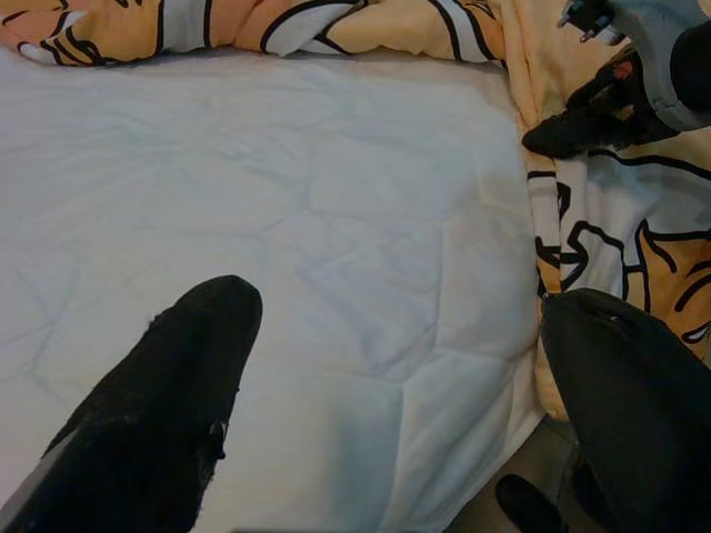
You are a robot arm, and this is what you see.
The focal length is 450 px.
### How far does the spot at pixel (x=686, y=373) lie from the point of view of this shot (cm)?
Estimated at 6.7 cm.

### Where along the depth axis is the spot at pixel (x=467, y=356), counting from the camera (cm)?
Roughly 29.4 cm.

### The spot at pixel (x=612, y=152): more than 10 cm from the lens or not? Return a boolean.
True

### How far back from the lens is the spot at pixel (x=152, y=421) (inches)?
The depth is 2.4 in.

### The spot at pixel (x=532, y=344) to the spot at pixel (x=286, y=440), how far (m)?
That's roughly 0.179 m.

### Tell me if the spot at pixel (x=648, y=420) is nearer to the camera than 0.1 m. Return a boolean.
True

